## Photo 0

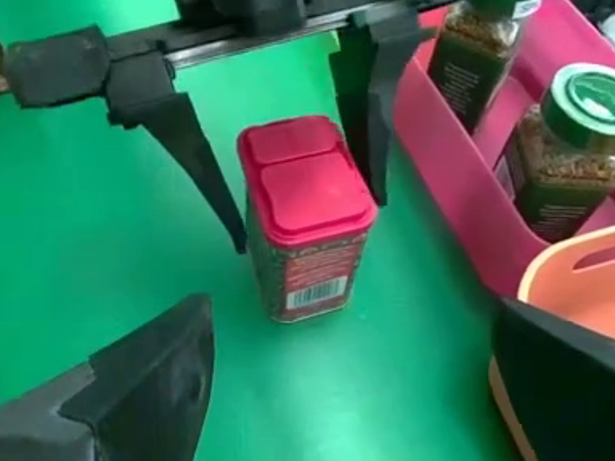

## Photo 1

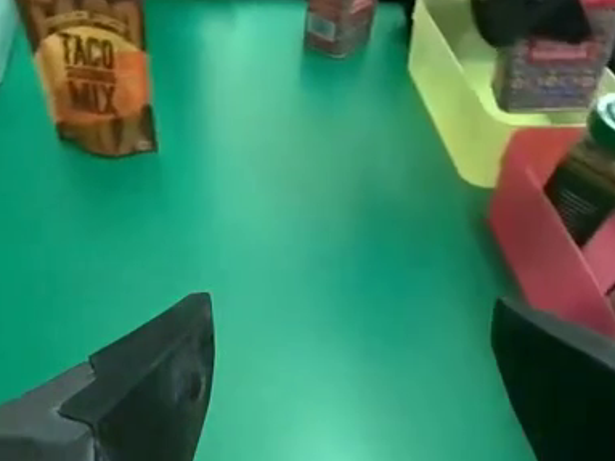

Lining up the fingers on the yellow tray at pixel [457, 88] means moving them 3.9in to the right and 0.6in up.
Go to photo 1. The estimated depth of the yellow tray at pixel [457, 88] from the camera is 15.5in.
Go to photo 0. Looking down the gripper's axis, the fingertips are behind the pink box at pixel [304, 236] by 4.0in.
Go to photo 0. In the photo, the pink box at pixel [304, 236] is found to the left of the gripper.
